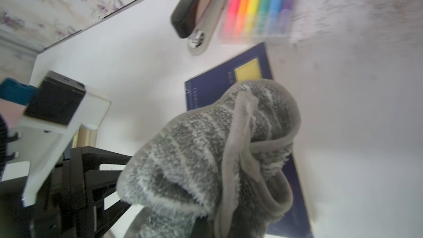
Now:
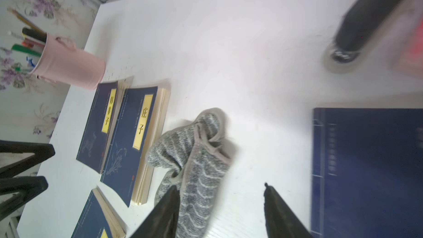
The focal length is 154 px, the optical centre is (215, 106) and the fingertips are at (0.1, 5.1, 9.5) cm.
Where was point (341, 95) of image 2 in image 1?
[200, 68]
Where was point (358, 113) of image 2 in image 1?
[203, 75]
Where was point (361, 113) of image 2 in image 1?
[204, 75]
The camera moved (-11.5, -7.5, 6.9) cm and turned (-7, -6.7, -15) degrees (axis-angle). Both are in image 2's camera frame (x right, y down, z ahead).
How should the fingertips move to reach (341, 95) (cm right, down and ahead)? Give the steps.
Same point in image 1: (200, 68)
Lens distortion: small
Without the rotation = (200, 68) rotated by (7, 6.7, 15) degrees = (231, 47)
Disparity in x = 231 - 341 = -110 px
Pixels from centre = 231 - 215 = 16 px
Depth = (focal length · move right - pixels from centre · move ahead) / disparity = (154 · (-11.5) - 16 · 6.9) / (-110) = (-1771 - 110.4) / (-110) = -1881.4 / (-110) = 17.1 cm
Right of the camera = (x - centre x) · depth / focal length = (341 - 215) · 17.1 / 154 = 14.0 cm
Down from the camera = (y - centre y) · depth / focal length = (95 - 106) · 17.1 / 154 = -1.2 cm
Offset = (right, down, depth) - fingertips = (14.0, -1.2, 17.1) - (0.1, 5.1, 9.5) = (13.9, -6.3, 7.6) cm
If I closed now, would that point be between the fingertips? no
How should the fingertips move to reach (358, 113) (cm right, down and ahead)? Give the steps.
Same point in image 1: (203, 75)
Lens distortion: small
Without the rotation = (203, 75) rotated by (7, 6.7, 15) degrees = (232, 55)
Disparity in x = 232 - 358 = -126 px
Pixels from centre = 232 - 215 = 17 px
Depth = (focal length · move right - pixels from centre · move ahead) / disparity = (154 · (-11.5) - 17 · 6.9) / (-126) = (-1771 - 117.3) / (-126) = -1888.3 / (-126) = 15.0 cm
Right of the camera = (x - centre x) · depth / focal length = (358 - 215) · 15.0 / 154 = 13.9 cm
Down from the camera = (y - centre y) · depth / focal length = (113 - 106) · 15.0 / 154 = 0.7 cm
Offset = (right, down, depth) - fingertips = (13.9, 0.7, 15.0) - (0.1, 5.1, 9.5) = (13.8, -4.4, 5.5) cm
If I closed now, would that point be between the fingertips? no
